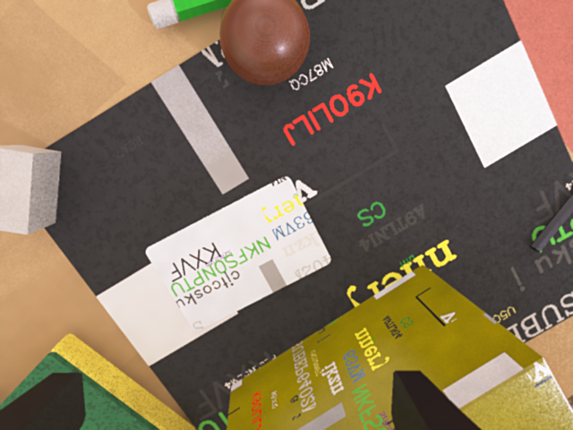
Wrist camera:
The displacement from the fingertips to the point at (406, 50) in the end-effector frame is 75 millimeters to the right, 112 millimeters up and 115 millimeters forward.
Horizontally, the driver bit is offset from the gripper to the right.
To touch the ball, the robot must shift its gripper 5 millimeters to the right, 107 millimeters up and 73 millimeters forward.
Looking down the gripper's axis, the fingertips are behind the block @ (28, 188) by 82 millimeters.
